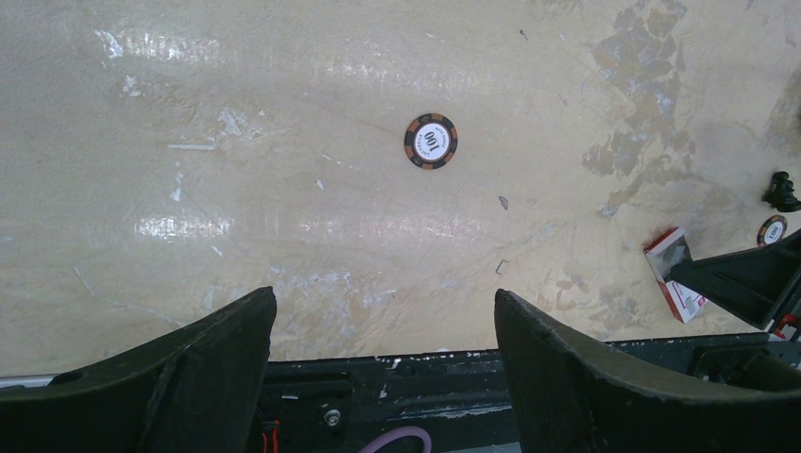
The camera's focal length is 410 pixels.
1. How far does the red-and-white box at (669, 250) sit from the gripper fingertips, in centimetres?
37cm
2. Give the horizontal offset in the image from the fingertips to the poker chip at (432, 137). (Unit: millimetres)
right 27mm
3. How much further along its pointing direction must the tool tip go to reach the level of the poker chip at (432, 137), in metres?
0.16m
